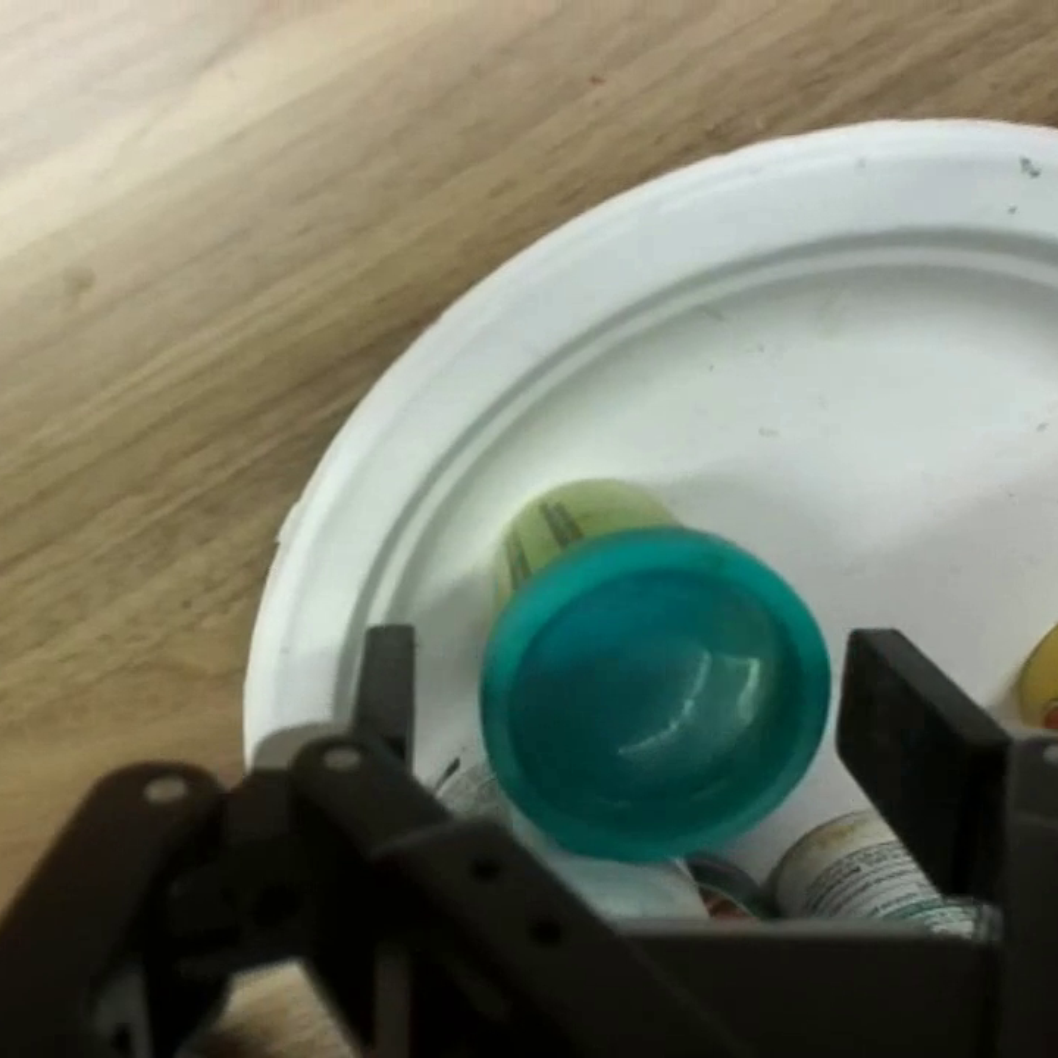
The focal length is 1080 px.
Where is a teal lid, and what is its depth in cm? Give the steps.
Location: (656, 659)
Opposite edges: (481, 713), (828, 673)
Apparent size = √((828 - 481)² + (713 - 673)²) = 349 px
Actual size ≈ 5.0 cm
Distance from the camera = focal length · actual size / apparent size = 1080 · 5.0 / 349 = 15.5 cm
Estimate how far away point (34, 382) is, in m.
0.193
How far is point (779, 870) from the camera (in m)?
0.225
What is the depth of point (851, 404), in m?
0.195
